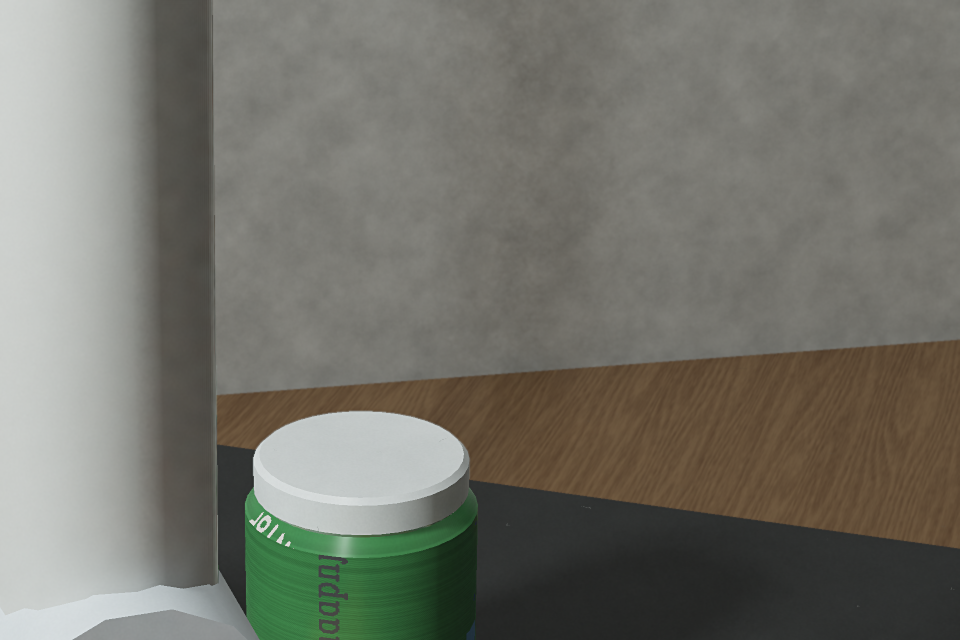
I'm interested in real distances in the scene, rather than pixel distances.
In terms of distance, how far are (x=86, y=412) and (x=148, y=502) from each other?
3.0cm

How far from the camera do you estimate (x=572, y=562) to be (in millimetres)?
1147

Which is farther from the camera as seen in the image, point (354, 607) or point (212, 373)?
point (354, 607)

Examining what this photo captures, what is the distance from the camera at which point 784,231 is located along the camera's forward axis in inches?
143.60

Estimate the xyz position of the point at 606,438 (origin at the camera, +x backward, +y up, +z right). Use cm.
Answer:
(-345.1, -14.6, 15.6)

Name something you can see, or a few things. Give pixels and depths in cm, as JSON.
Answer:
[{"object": "jar", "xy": [361, 531], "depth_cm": 94.5}]

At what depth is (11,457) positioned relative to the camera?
0.70 meters

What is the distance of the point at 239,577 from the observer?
113.0 centimetres

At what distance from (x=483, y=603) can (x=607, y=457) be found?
7.521ft

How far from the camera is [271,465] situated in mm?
965

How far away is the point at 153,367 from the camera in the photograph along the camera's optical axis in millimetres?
687

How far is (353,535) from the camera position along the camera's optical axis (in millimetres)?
946

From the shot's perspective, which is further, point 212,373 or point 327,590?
point 327,590

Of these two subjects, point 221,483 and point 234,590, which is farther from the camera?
point 221,483

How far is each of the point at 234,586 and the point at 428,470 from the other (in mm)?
187

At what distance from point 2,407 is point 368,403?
111.83 inches

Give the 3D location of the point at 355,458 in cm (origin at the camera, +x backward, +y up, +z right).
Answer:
(-97.1, -4.8, -4.3)

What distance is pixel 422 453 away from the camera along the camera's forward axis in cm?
97.6
